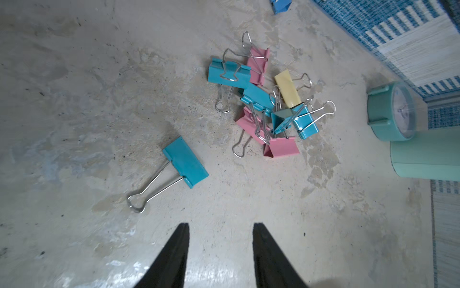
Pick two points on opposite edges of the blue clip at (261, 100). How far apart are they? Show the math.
Actual size: about 5.0 cm
Endpoints: (241, 89), (272, 107)
Apparent size = sqrt((272 - 241)^2 + (107 - 89)^2) = 36 px
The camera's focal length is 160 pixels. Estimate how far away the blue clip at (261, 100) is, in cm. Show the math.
Depth = focal length * actual size / apparent size = 160 * 5.0 / 36 = 22.2 cm
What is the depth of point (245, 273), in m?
0.204
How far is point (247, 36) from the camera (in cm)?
23.9
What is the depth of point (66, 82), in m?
0.146
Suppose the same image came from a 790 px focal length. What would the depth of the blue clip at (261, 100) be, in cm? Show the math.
Depth = focal length * actual size / apparent size = 790 * 5.0 / 36 = 109.7 cm
